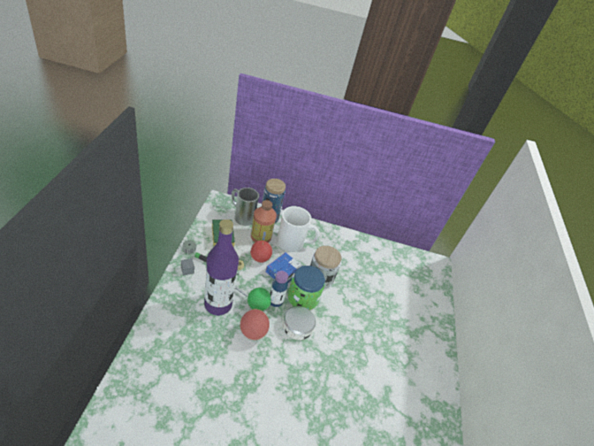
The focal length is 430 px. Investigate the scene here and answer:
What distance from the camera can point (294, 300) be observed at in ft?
3.814

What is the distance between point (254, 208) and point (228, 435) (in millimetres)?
646

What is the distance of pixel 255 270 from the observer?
125.1 centimetres

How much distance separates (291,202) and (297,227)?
0.505 metres

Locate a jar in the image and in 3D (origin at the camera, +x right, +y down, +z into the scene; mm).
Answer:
[306, 287], at (23, 165, 1121)

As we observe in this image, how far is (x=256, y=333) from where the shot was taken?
1.046 metres

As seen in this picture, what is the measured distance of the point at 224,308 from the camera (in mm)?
1103

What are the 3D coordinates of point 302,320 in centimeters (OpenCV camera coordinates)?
(1.4, 25.1, 111.8)

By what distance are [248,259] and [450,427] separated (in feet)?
2.179

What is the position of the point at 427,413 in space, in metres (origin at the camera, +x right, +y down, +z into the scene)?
(0.307, 0.450, 1.045)

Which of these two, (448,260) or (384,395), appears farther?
(448,260)

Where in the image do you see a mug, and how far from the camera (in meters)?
(294, 234), 1.275 meters

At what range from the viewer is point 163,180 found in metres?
2.427

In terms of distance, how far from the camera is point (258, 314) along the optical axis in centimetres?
106.0

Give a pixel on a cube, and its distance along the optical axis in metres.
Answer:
(187, 266), 1.172 metres

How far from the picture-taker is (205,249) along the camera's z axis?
1271 millimetres

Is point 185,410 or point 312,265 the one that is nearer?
point 185,410

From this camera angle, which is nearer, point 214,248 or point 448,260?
point 214,248

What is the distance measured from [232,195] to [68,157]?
1.546 m

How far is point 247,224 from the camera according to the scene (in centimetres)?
136.6
